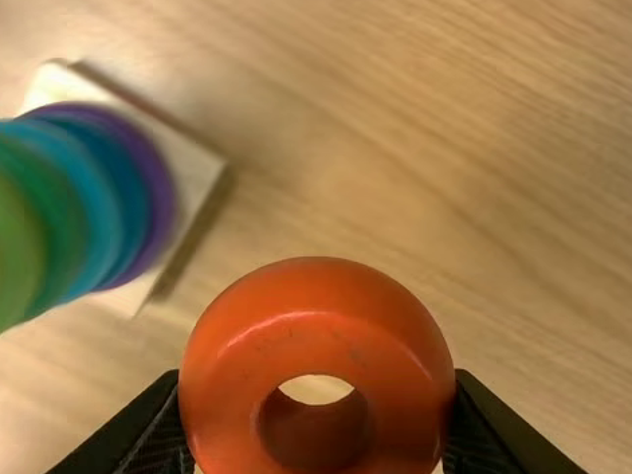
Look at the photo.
Comparing point (112, 415) and point (35, 14), the smaller distance from the camera belongs to point (112, 415).
Straight-line distance, point (112, 415) to point (35, 14): 21.4 centimetres.
Point (48, 126) appears at a camera distance of 16.9 centimetres.
Seen from the camera, of point (3, 206) and point (462, 23) the further one is point (462, 23).
